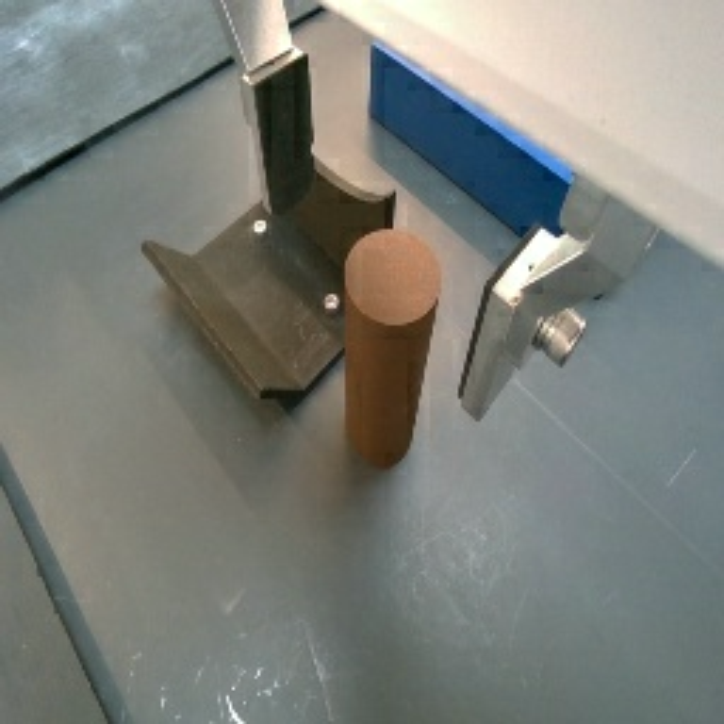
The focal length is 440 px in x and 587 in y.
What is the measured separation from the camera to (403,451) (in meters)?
0.250

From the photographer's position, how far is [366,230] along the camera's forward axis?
269 mm

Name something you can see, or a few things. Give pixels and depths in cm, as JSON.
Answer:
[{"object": "dark fixture", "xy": [270, 284], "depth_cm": 30.3}, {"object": "peg", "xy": [391, 352], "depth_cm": 18.3}]

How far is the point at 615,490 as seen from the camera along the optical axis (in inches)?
9.80

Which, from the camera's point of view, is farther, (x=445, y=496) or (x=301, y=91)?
(x=445, y=496)

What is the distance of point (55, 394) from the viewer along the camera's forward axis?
274 millimetres

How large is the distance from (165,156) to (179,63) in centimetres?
8.6

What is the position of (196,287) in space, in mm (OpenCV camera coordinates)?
(-99, -35, 277)

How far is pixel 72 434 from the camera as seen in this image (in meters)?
0.262

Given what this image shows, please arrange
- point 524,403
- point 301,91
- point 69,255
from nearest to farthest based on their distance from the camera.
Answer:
point 301,91 → point 524,403 → point 69,255

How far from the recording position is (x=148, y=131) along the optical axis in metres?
0.389

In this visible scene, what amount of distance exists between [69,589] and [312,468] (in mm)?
133

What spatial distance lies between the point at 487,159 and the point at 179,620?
0.984ft

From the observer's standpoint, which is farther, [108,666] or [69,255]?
[69,255]

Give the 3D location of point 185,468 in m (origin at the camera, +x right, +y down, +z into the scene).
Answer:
(-0.097, 0.046, 0.254)

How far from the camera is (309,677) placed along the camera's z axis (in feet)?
0.686

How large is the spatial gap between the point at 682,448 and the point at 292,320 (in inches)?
9.65

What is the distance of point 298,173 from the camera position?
0.553 ft
